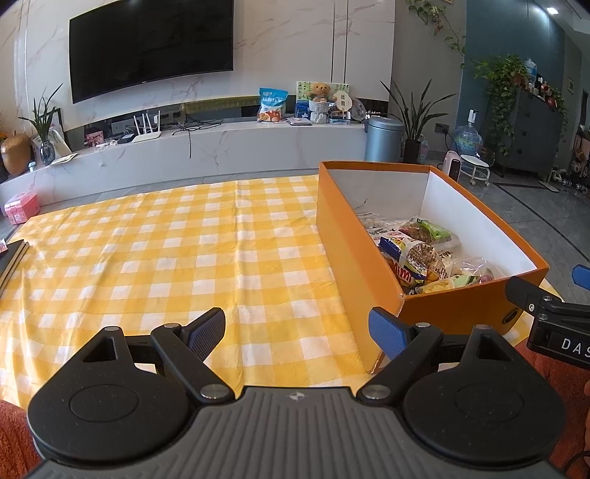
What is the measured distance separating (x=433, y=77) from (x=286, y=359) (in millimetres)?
2431

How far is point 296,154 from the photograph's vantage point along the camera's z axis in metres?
1.720

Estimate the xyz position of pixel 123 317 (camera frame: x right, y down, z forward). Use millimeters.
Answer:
(-215, 88, 286)

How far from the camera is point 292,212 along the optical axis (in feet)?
1.640

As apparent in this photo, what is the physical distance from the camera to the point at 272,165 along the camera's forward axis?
67.97 inches

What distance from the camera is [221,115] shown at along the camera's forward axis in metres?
1.704

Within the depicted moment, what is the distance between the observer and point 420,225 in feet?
1.234

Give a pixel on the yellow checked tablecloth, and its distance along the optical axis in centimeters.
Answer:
(166, 258), 38.5 centimeters

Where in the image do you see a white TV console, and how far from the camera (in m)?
(203,147), 1.560 m

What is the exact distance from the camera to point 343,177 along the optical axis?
1.387ft

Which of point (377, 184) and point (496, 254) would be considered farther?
point (377, 184)

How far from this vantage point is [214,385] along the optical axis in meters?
0.063

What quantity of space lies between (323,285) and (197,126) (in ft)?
5.567

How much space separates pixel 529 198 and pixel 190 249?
2613 millimetres

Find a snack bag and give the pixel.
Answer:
(272, 105)

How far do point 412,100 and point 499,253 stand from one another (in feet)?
6.532

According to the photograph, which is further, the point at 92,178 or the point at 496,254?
the point at 92,178

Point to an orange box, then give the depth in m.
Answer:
(343, 228), 0.306 m

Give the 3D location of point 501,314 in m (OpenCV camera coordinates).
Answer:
(0.224, 0.074, 0.233)

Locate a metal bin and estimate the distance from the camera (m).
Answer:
[384, 138], 1.559 m

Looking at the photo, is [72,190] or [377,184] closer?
[377,184]

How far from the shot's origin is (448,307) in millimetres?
197
